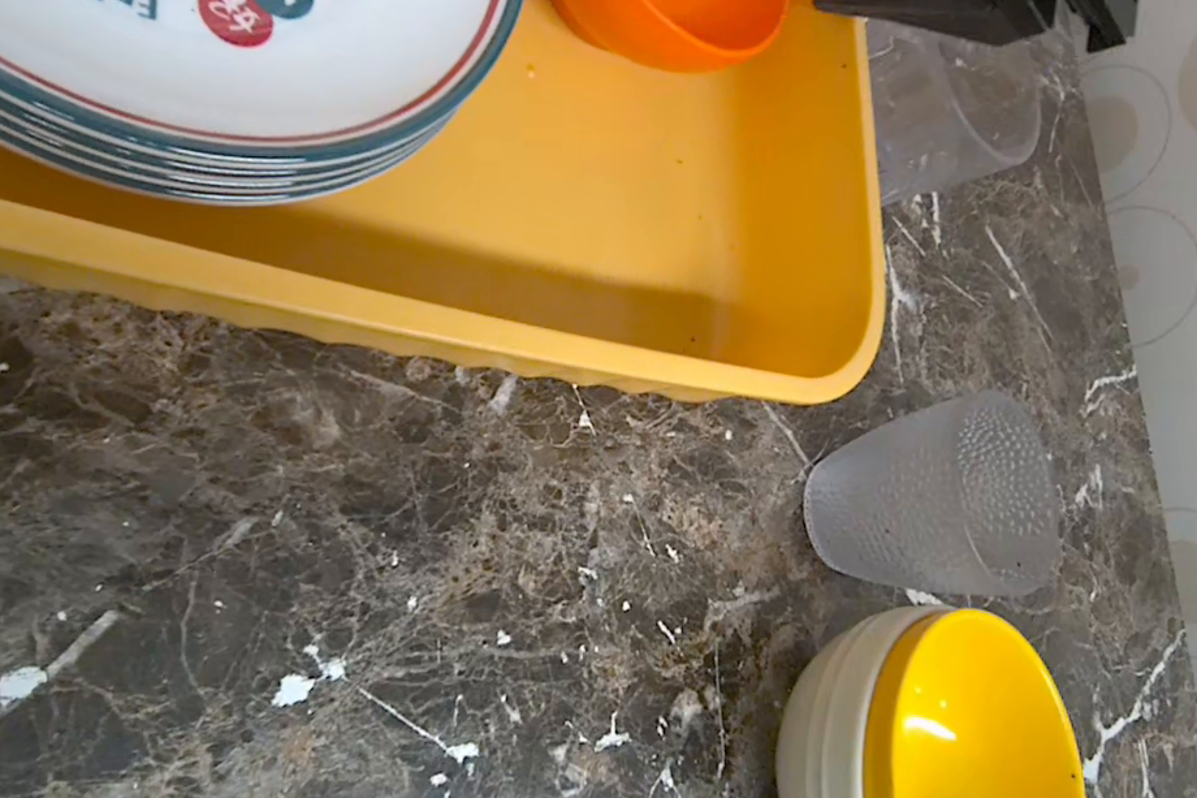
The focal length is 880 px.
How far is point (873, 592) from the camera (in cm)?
40.2
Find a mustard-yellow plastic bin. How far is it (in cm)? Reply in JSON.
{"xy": [635, 233], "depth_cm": 34.4}
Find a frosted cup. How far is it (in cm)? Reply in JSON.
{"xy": [930, 504], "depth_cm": 32.1}
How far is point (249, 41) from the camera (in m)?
0.23
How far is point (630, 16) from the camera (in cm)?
28.3
